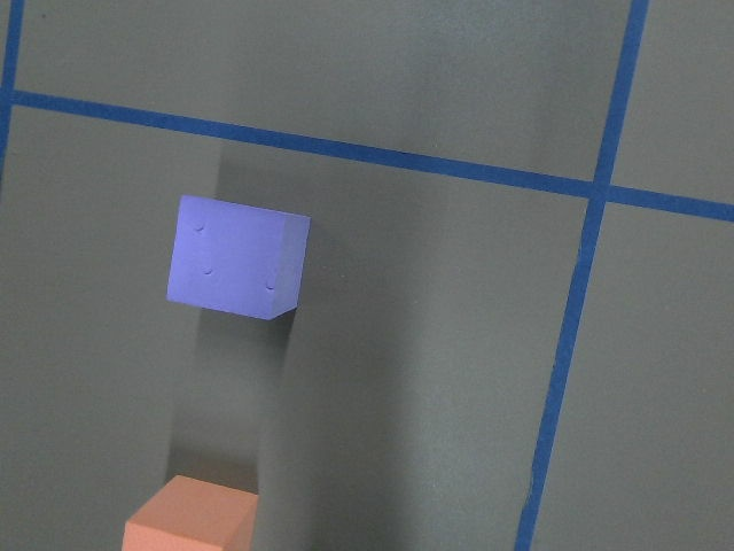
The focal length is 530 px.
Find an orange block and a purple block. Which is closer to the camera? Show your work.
Orange block: pixel (195, 515), depth ≈ 32.9 cm
Purple block: pixel (237, 253), depth ≈ 29.4 cm
Comparison: 29.4 < 32.9
Closer: purple block
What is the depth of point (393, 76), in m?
0.335
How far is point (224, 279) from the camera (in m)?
0.295
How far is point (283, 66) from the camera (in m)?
0.343
